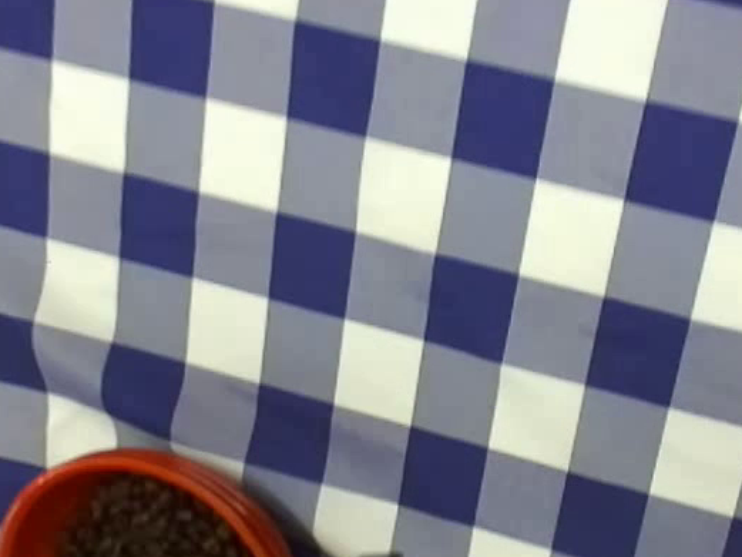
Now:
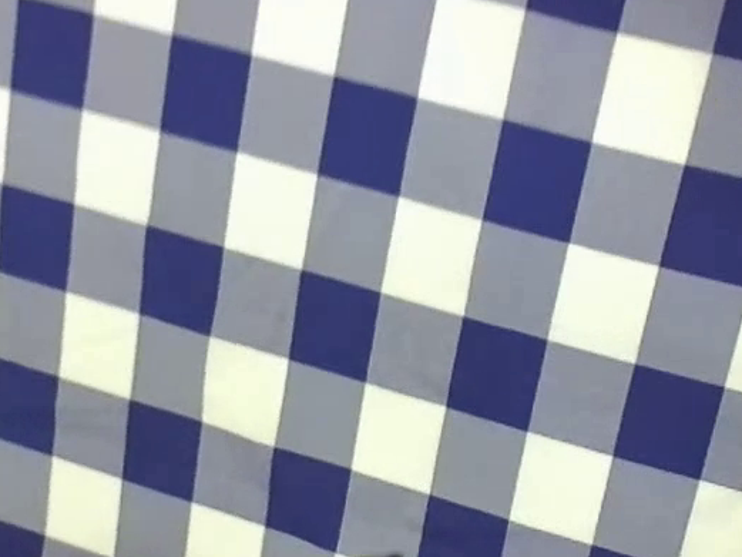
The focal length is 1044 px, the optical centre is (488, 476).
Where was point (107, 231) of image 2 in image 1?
[251, 25]
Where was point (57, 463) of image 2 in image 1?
[198, 285]
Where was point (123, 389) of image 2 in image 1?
[269, 201]
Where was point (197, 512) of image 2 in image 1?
[350, 329]
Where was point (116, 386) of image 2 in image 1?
[261, 198]
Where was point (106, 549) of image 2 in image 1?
[251, 373]
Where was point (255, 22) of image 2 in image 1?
out of view
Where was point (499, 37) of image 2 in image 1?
out of view
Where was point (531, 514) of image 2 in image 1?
[707, 312]
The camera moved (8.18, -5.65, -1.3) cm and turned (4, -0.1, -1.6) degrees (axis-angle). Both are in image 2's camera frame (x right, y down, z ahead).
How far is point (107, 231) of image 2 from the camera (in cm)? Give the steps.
Match in image 1: (251, 25)
Lens distortion: small
Without the rotation = (251, 25) rotated by (-4, 0.1, 1.6) degrees = (271, 103)
Shift in x = 271 - 107 = 164 px
Pixels from centre = 271 - 488 = -217 px
Depth = (focal length * move right - pixels from centre * move ahead) / shift = (1044 * 8.18 - (-217) * (-1.3)) / 164 = (8539.92 - 282.1) / 164 = 8257.82 / 164 = 50.4 cm
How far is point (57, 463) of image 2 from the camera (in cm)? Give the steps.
Match in image 1: (198, 285)
Lens distortion: small
Without the rotation = (198, 285) rotated by (-4, 0.1, 1.6) degrees = (207, 352)
Shift in x = 207 - 57 = 150 px
Pixels from centre = 207 - 488 = -281 px
Depth = (focal length * move right - pixels from centre * move ahead) / shift = (1044 * 8.18 - (-281) * (-1.3)) / 150 = (8539.92 - 365.3) / 150 = 8174.62 / 150 = 54.5 cm
